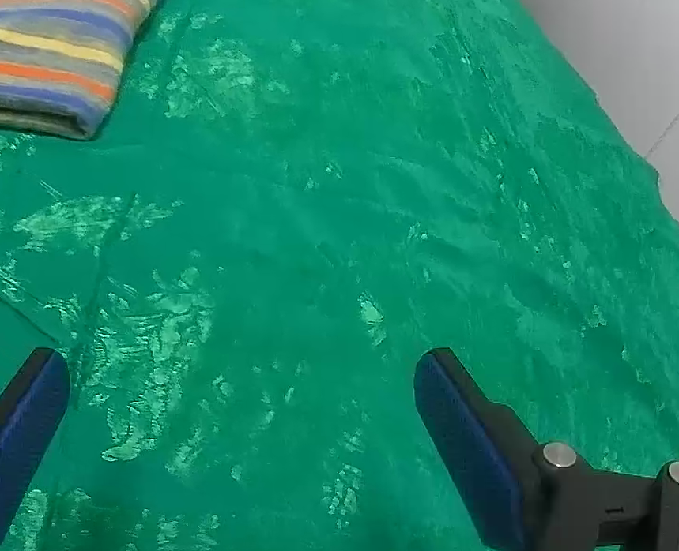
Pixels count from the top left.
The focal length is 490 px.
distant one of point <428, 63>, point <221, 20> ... point <428, 63>
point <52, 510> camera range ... 14.0 centimeters
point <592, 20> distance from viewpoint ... 127.5 centimeters
